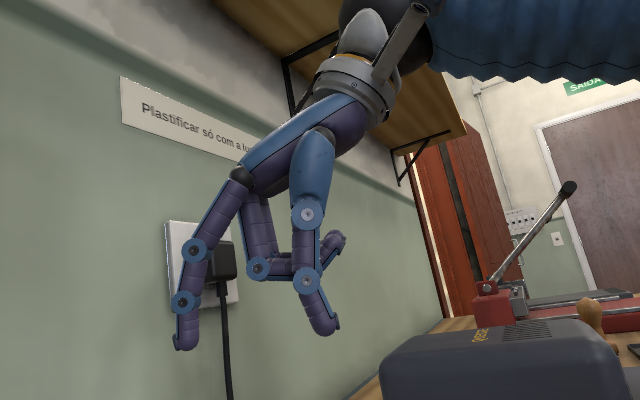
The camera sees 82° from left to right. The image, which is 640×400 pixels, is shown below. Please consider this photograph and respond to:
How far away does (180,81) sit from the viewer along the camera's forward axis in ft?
1.384

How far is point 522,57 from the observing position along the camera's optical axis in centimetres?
24.1

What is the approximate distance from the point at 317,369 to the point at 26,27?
0.482m

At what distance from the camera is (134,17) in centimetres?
38.6

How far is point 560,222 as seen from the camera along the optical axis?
3.150 metres

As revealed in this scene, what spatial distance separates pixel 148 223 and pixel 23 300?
0.112 meters

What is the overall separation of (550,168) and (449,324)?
276.3 cm

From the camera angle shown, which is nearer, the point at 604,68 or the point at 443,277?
the point at 604,68

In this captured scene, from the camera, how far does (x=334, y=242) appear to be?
25.2 cm

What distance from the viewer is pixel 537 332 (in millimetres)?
259

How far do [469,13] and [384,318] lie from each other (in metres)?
0.659

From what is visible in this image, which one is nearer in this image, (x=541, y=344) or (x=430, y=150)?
(x=541, y=344)

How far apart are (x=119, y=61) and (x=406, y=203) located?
3.378 ft

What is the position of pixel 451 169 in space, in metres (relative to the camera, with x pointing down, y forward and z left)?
(-0.243, 2.960, -1.047)

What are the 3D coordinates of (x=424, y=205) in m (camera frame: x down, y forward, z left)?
(0.037, 2.508, -0.705)

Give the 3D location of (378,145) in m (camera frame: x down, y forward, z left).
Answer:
(-0.166, 1.130, -0.178)

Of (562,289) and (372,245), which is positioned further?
(562,289)

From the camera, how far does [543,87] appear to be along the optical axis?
3.348 m

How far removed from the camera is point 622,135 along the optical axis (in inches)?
119.37

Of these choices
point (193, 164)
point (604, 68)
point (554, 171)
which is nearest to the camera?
point (604, 68)

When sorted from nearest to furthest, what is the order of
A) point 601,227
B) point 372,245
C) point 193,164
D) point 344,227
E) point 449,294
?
point 193,164, point 344,227, point 372,245, point 449,294, point 601,227

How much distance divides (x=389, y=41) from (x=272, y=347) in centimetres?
35.6

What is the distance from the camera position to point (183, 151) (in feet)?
1.300
